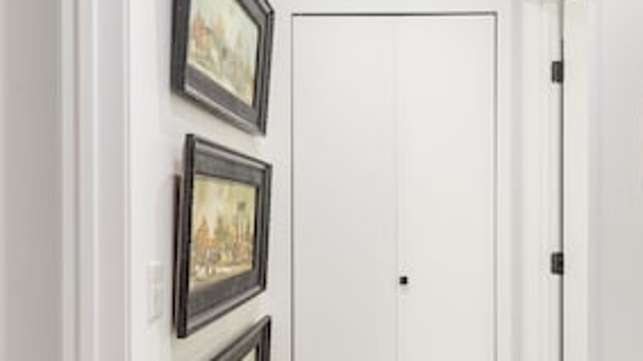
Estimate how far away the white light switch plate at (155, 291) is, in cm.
155.3
